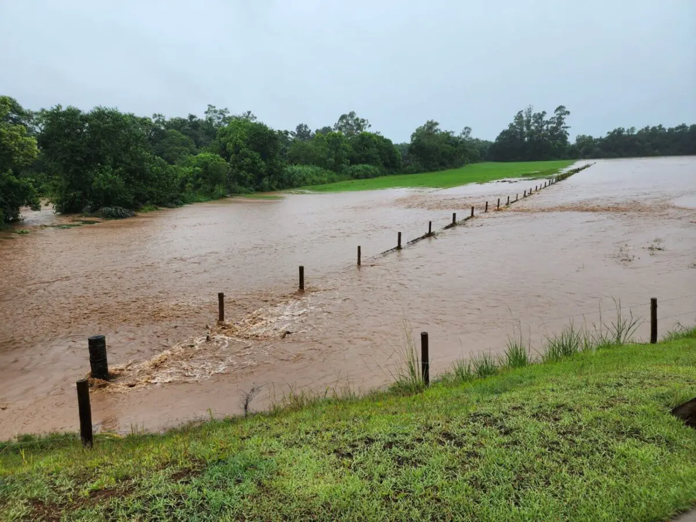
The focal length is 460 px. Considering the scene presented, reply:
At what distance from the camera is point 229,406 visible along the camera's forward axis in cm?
708

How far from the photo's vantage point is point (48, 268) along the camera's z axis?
1770 centimetres

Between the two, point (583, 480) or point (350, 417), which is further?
point (350, 417)

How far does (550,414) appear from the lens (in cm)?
450

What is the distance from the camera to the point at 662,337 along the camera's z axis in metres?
8.83

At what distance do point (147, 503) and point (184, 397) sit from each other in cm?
434

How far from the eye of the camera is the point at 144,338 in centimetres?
1045

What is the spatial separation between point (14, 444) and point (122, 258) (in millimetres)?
15098

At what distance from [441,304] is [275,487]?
932 centimetres

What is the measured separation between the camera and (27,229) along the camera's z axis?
2738 cm

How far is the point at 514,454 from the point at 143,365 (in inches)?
295

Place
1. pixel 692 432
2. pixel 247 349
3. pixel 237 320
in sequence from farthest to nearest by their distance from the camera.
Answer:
pixel 237 320, pixel 247 349, pixel 692 432

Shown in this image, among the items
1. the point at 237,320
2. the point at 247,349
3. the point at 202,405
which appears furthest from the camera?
the point at 237,320

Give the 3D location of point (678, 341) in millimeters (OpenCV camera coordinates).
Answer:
(5404, 1324, 7516)

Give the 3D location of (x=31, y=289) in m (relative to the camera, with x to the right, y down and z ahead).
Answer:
(-10.15, 0.92, 14.70)

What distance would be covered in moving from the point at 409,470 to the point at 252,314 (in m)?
8.81

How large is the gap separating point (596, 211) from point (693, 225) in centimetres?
801

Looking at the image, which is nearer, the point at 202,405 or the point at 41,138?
the point at 202,405

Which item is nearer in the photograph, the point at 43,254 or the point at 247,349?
the point at 247,349

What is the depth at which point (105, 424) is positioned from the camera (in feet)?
22.2

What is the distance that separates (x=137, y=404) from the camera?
24.2 feet

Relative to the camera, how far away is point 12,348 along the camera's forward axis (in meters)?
9.99

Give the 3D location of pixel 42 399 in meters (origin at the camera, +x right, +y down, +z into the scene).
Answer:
(-5.11, 2.32, 7.69)
